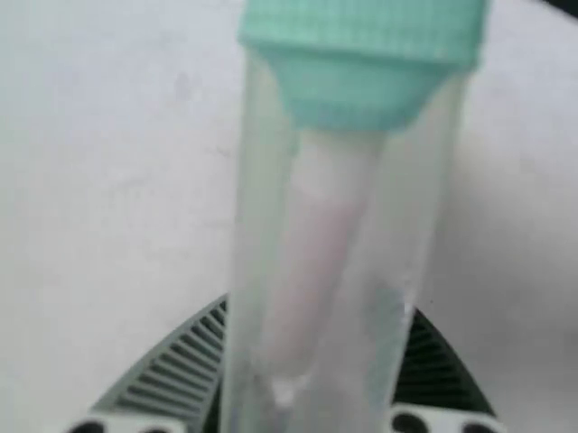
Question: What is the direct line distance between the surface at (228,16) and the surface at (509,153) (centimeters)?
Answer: 13 cm

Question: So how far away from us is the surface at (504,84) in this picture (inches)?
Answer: 6 in

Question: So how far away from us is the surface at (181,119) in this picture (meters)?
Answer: 0.20 m

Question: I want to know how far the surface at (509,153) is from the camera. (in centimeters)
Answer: 16 cm

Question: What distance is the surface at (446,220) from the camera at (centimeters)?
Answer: 16 cm

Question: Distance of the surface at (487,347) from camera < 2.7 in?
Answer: no

